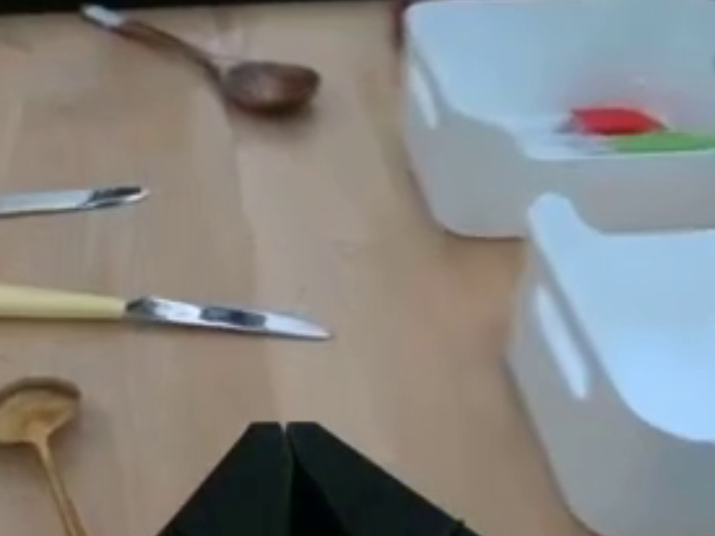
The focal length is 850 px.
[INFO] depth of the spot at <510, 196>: 18.9 in
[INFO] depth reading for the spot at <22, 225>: 18.6 in
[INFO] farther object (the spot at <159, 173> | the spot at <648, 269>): the spot at <159, 173>
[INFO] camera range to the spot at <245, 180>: 20.8 in
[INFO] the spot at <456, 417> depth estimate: 16.0 in
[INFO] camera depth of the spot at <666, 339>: 17.7 in
